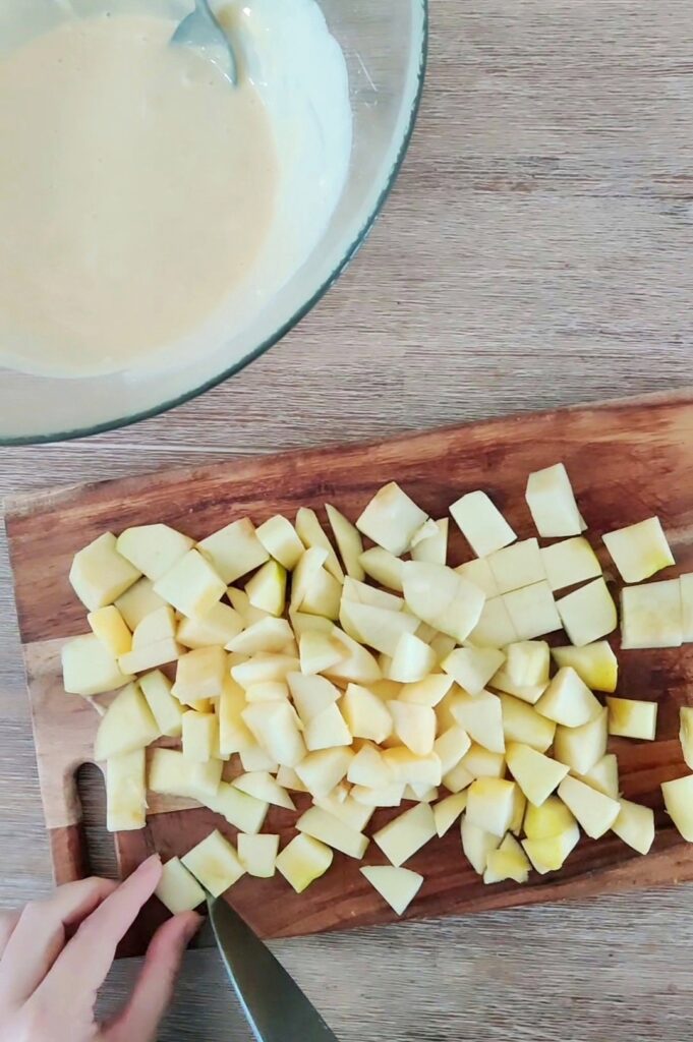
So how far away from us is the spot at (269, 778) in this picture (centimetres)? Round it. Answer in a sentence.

The camera's distance to the spot at (269, 778) comes out to 53 cm.

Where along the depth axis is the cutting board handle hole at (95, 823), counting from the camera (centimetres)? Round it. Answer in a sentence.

The camera sees the cutting board handle hole at (95, 823) at a depth of 55 cm.

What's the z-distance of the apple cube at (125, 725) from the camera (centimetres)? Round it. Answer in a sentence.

The distance between the lens and the apple cube at (125, 725) is 54 cm.

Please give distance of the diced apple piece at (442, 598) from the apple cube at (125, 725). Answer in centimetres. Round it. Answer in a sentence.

The direct distance between the diced apple piece at (442, 598) and the apple cube at (125, 725) works out to 13 cm.

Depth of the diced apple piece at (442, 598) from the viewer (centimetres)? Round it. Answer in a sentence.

Looking through the camera, the diced apple piece at (442, 598) is about 52 cm away.

